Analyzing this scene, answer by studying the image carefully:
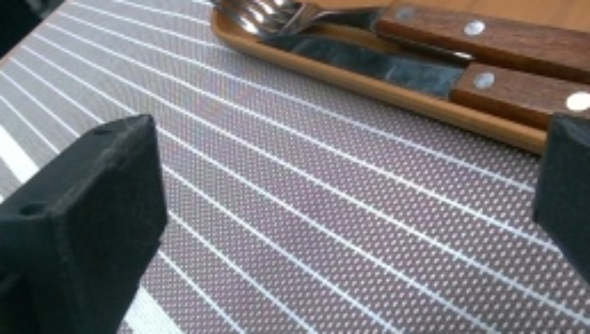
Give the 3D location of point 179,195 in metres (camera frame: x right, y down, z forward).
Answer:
(-0.044, 0.011, 0.191)

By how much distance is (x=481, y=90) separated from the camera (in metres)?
0.137

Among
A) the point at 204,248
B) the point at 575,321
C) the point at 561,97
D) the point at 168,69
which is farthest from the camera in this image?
the point at 168,69

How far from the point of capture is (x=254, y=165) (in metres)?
0.182

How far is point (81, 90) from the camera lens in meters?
0.286

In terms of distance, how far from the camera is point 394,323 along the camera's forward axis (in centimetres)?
12.2

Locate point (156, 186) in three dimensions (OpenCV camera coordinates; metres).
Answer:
(-0.028, 0.004, 0.103)

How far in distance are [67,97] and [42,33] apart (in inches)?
5.06

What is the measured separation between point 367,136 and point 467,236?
0.171ft

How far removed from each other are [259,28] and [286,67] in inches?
1.07

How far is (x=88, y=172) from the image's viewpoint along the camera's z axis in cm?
8.1

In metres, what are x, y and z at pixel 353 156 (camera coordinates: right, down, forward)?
(0.019, -0.003, 0.163)

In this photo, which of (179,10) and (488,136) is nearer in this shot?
(488,136)

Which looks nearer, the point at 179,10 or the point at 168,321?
the point at 168,321

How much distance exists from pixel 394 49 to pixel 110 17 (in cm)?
23.3

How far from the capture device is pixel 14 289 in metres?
0.070

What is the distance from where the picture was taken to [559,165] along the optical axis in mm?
93

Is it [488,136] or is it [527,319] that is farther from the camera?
[488,136]

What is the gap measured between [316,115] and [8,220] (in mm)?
126

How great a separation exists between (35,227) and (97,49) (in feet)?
0.883

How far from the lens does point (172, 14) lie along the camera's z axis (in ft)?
0.964

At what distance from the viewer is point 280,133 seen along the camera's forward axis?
18.6cm

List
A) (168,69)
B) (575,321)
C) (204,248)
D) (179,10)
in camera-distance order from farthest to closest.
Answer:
(179,10) > (168,69) > (204,248) > (575,321)
